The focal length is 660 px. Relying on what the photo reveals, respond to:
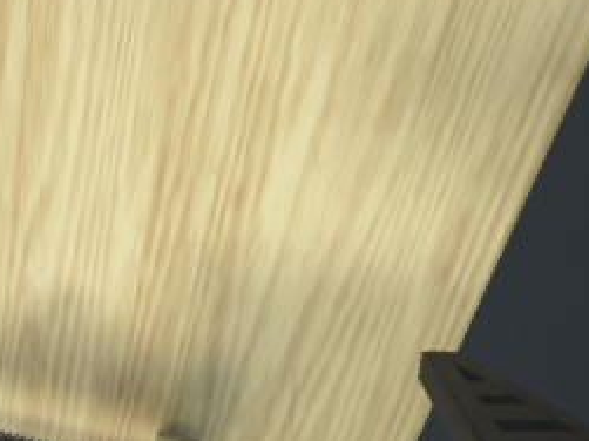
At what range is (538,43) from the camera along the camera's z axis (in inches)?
5.26

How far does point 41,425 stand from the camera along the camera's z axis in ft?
0.569

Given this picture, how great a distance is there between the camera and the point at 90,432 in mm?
175

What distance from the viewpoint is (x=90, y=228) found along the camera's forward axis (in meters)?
0.149

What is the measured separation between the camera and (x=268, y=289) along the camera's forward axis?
0.512ft

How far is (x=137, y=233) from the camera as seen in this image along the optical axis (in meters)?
0.149

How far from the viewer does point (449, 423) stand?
103 mm

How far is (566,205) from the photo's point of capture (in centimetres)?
103.2

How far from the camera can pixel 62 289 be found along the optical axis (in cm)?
15.5
